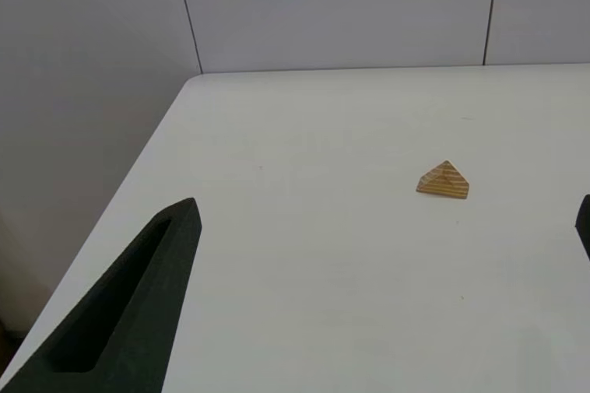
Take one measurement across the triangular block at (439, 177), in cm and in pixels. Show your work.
Physical span ≈ 4.3 cm
Edge pixels: (423, 175), (468, 182)
Span in the image = sqrt((468 - 423)^2 + (182 - 175)^2) = 46 px
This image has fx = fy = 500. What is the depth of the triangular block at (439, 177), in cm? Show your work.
Depth = focal length * physical span / span in the image = 500 * 4.3 / 46 = 46.7 cm
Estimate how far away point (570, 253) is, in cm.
41.4
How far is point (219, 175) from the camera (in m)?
0.517
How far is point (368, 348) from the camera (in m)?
0.349
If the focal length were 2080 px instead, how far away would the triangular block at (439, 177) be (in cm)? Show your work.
Depth = focal length * physical span / span in the image = 2080 * 4.3 / 46 = 194.4 cm
